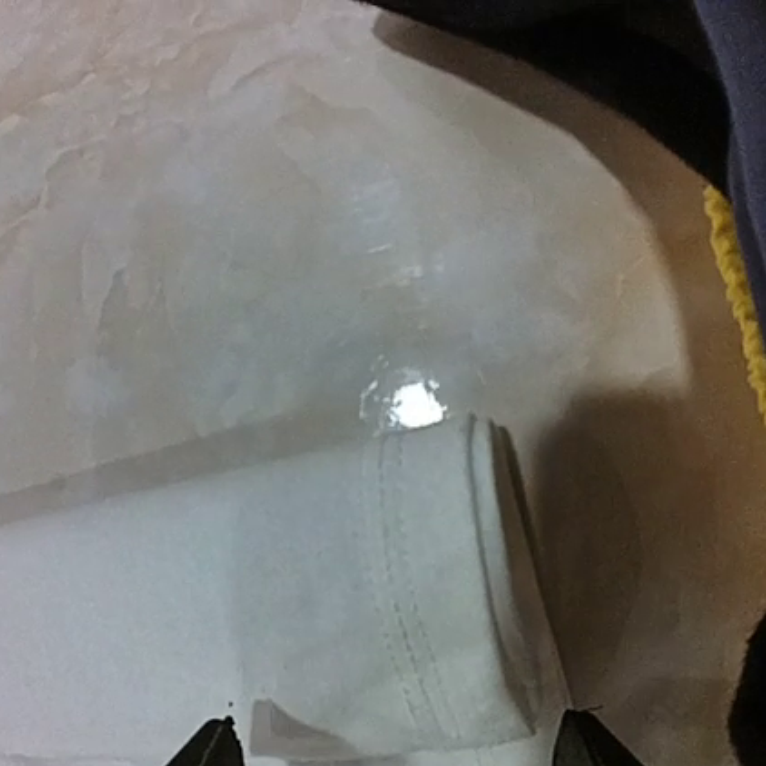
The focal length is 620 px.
Would you say the white cloth at x=28, y=665 is less than 200 mm from the gripper's fingertips? True or false?
Answer: True.
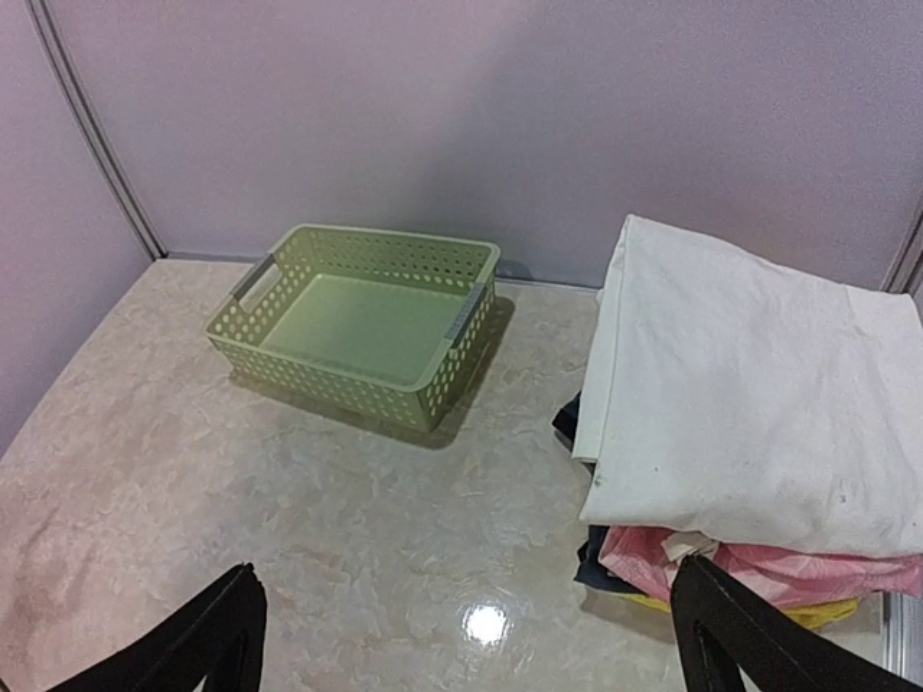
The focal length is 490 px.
Would you say the white garment at x=752, y=402 is less than 400 mm from the gripper's fingertips? True or false?
Answer: True.
